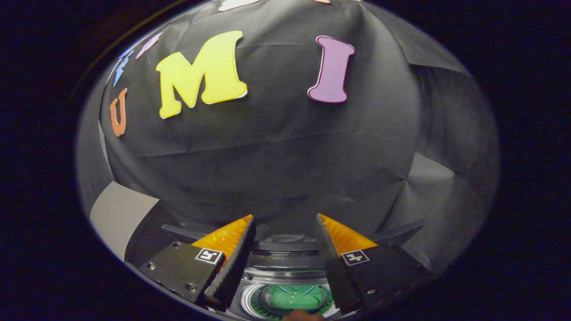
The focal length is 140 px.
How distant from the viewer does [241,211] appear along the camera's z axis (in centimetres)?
61.4

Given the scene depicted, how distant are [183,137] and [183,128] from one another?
0.131 feet

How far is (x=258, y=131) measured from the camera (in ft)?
1.387

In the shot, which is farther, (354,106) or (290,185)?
(290,185)

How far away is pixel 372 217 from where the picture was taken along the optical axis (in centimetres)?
52.8

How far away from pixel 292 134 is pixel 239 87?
23.1 centimetres

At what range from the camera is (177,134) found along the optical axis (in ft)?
1.242

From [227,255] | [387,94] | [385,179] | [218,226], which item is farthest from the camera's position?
[218,226]

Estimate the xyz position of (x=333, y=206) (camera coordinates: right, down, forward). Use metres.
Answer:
(0.198, 0.231, 0.608)

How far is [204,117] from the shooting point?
14.36 inches

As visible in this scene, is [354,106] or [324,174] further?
[324,174]

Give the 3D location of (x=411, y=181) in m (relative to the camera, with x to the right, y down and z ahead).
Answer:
(0.466, 0.084, 0.392)

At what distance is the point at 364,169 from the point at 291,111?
360mm

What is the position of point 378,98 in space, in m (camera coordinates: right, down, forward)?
(0.291, -0.241, 0.360)

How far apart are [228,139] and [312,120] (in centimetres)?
26.9

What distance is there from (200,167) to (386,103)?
0.715 meters

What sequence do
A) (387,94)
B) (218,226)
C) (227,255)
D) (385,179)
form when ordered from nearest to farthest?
(227,255)
(387,94)
(385,179)
(218,226)

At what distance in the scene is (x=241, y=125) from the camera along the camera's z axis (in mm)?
403

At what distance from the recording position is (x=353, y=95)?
1.218 ft

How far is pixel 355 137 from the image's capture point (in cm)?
44.7

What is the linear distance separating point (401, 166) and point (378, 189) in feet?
0.475

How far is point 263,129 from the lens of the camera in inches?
16.50

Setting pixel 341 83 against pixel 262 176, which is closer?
pixel 341 83
